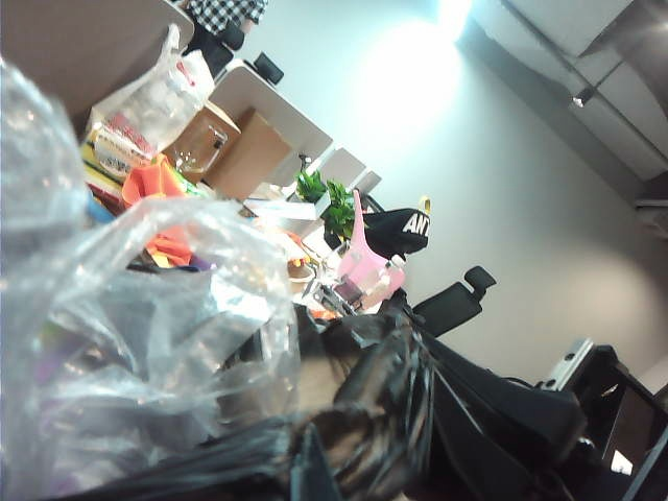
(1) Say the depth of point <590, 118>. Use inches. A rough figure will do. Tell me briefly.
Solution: Point <590, 118> appears at a camera distance of 157 inches.
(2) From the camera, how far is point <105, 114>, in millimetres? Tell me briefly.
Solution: The camera sees point <105, 114> at a depth of 778 millimetres.
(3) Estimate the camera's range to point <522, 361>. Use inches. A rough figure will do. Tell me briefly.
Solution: From where the picture was taken, point <522, 361> is about 173 inches away.
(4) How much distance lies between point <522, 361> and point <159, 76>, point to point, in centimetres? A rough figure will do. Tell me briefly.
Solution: distance from point <522, 361> to point <159, 76> is roughly 430 centimetres
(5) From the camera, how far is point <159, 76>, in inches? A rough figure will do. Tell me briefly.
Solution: The distance from the camera to point <159, 76> is 32 inches.
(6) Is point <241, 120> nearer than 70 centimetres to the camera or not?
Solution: no
